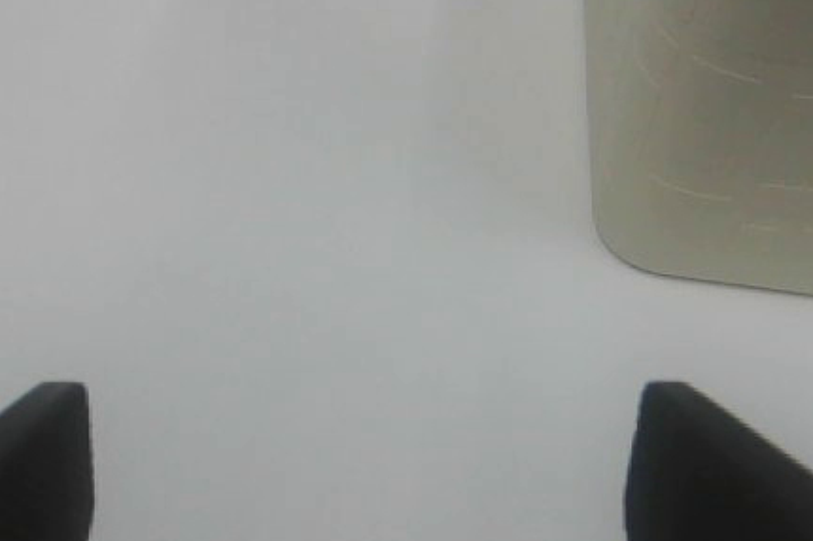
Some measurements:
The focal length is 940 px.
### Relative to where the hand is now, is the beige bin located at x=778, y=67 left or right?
Right.

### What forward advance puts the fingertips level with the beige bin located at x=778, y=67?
Around 227 millimetres.

